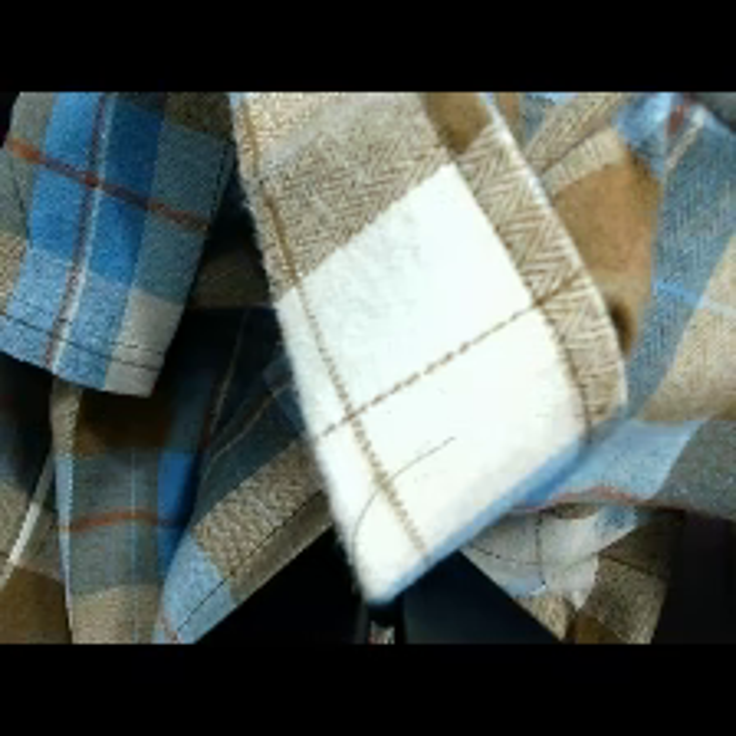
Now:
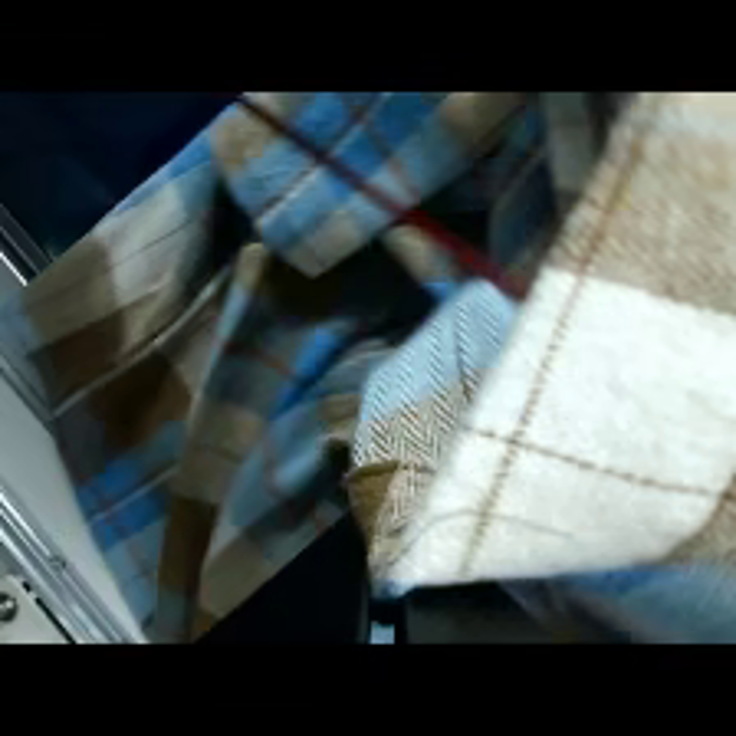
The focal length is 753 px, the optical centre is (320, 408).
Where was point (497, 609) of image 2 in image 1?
on the gripper
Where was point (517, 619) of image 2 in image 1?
on the gripper
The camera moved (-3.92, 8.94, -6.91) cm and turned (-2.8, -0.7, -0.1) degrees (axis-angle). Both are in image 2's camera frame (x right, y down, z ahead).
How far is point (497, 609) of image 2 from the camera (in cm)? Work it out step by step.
Match in image 1: it moves with the camera, so can't triangulate
Depth ~ 11.3 cm
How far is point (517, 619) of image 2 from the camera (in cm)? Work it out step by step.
Match in image 1: it moves with the camera, so can't triangulate
Depth ~ 11.0 cm
